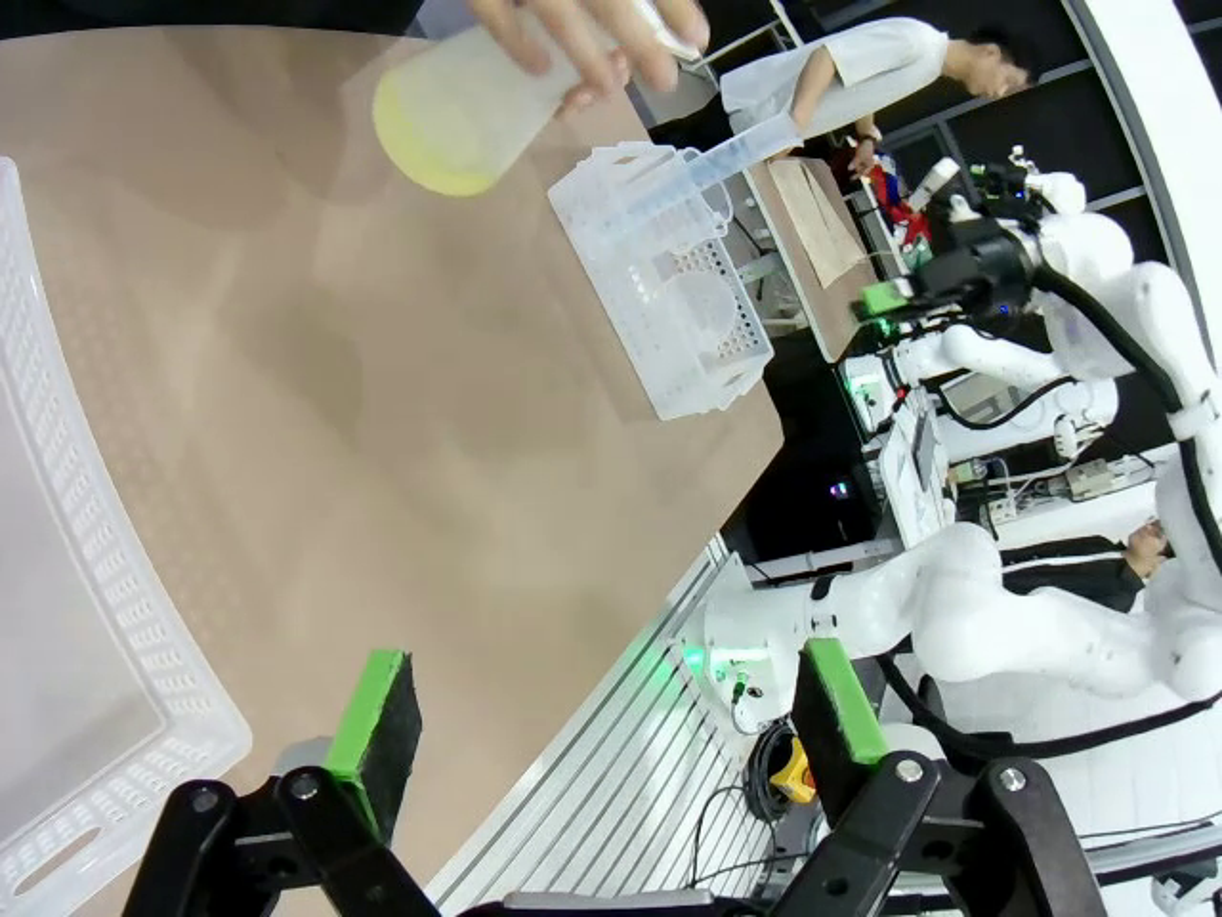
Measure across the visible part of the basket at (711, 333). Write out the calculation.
Physical span ≈ 29.2 cm
Opposite edges: (614, 148), (738, 396)
Span in pixels = √((738 - 614)² + (396 - 148)²) = 277 px
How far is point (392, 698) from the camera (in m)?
0.124
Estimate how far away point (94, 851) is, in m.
0.178
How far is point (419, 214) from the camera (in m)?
0.513
